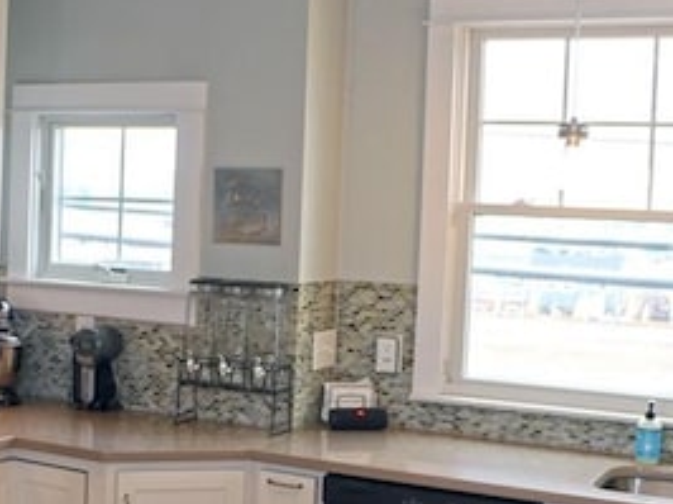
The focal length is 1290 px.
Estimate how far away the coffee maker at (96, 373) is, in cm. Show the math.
Edges: (97, 323), (97, 411)
Actual size ≈ 29.7 cm
Apparent size = 411 − 323 = 88 px
Depth = focal length × actual size / apparent size = 1290 × 29.7 / 88 = 435.4 cm
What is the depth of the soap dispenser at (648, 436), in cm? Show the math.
Edges: (652, 400), (646, 463)
Actual size ≈ 18.9 cm
Apparent size = √((652 − 646)² + (463 − 400)²) = 63 px
Depth = focal length × actual size / apparent size = 1290 × 18.9 / 63 = 387.0 cm
